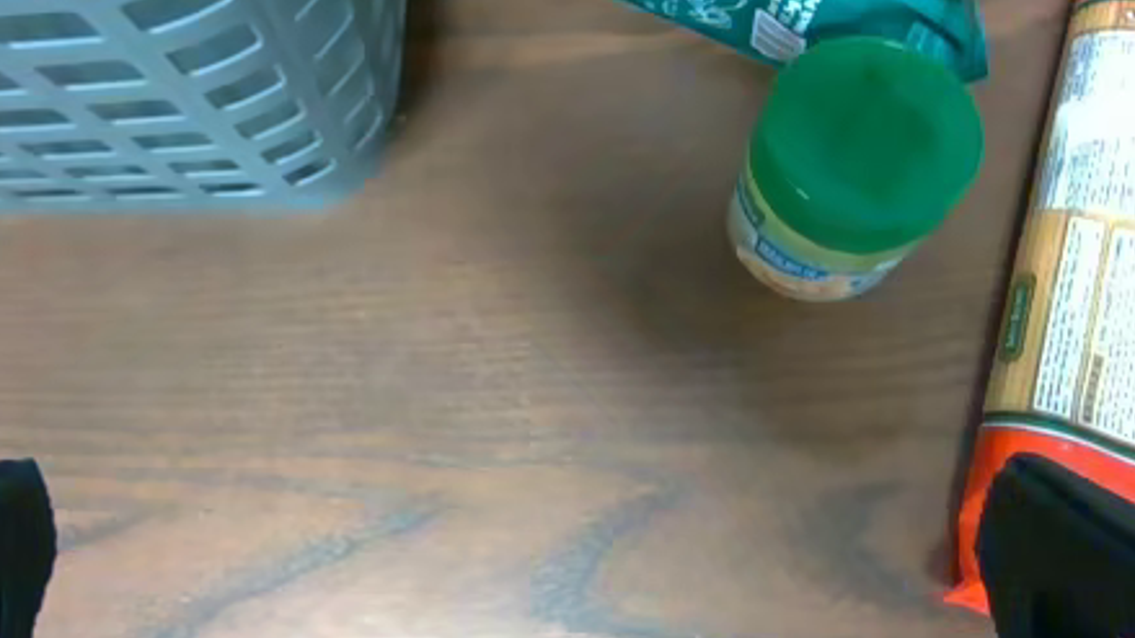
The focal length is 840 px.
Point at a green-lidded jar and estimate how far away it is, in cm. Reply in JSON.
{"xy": [867, 151], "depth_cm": 25.2}
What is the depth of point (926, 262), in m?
0.32
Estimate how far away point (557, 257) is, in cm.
33.4
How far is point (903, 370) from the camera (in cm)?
30.6
